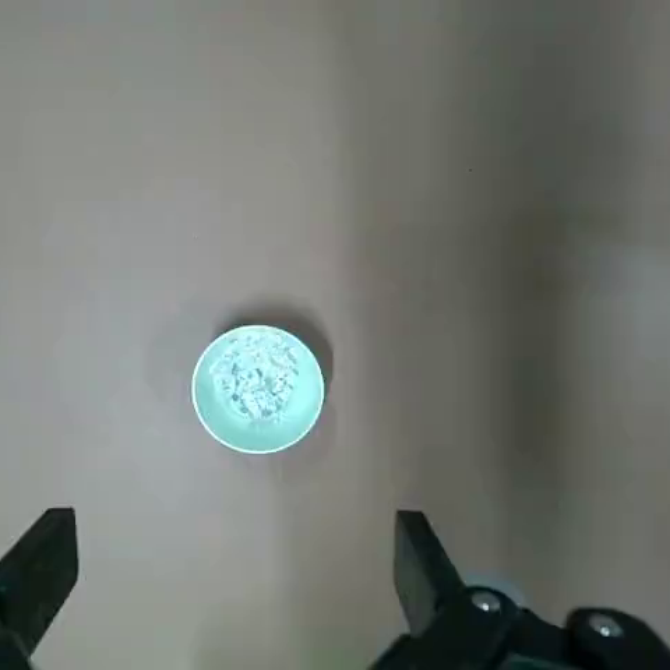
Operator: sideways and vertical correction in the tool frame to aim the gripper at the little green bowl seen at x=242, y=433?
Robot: 27 mm left and 103 mm down.
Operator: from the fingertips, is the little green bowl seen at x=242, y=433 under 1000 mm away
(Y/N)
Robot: Y.
